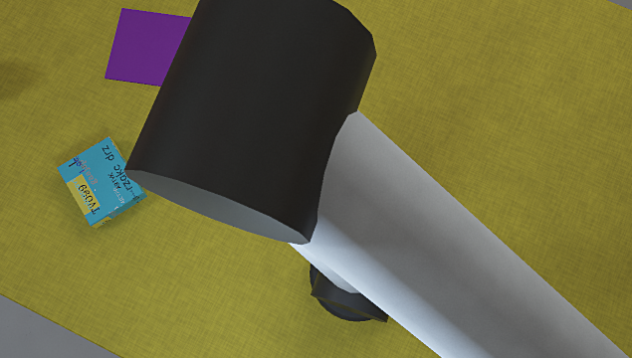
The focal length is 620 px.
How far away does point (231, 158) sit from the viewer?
0.237m

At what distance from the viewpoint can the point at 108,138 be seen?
786 millimetres

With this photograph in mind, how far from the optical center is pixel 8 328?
4.720ft

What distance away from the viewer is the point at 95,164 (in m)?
0.778

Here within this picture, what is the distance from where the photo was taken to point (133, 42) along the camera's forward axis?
0.840m

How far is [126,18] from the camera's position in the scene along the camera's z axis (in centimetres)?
84.8

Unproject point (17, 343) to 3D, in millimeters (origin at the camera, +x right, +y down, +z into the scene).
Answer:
(-688, 379, 1432)

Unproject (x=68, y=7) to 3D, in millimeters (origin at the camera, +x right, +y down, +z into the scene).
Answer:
(-345, -239, 854)

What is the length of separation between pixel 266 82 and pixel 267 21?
2.6cm

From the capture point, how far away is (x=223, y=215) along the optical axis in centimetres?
28.7

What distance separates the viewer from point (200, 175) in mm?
235

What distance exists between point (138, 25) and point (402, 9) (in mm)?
364

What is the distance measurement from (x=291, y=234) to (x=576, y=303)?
2.027 ft

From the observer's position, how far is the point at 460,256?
0.952 feet

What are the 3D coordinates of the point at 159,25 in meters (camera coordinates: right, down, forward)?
(-0.214, -0.211, 0.847)

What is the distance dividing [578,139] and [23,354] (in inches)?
49.78
